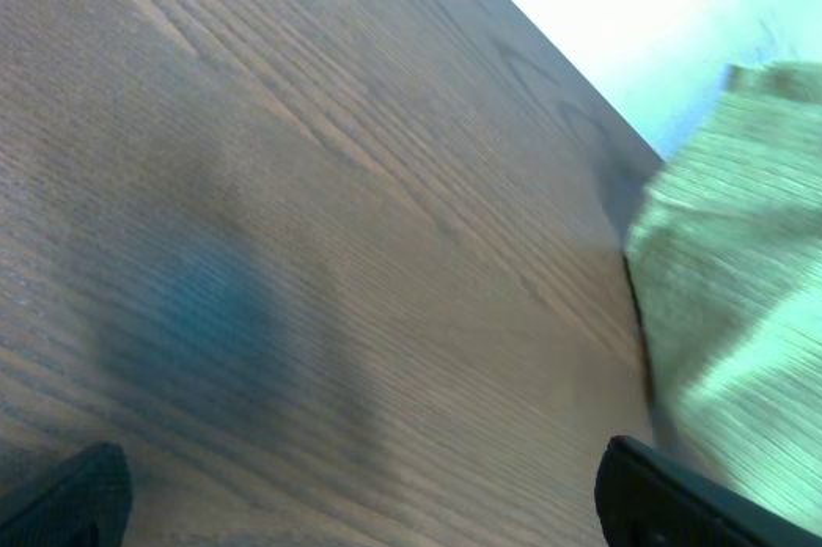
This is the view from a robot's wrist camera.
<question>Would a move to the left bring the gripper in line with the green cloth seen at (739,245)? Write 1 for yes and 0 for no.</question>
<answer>0</answer>
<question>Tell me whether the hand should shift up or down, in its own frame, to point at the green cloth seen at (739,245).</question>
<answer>down</answer>
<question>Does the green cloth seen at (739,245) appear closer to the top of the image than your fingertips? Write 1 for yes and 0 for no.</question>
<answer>1</answer>
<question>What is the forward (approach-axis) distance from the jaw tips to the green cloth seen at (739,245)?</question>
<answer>28.4 centimeters</answer>
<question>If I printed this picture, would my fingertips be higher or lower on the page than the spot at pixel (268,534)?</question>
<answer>higher</answer>
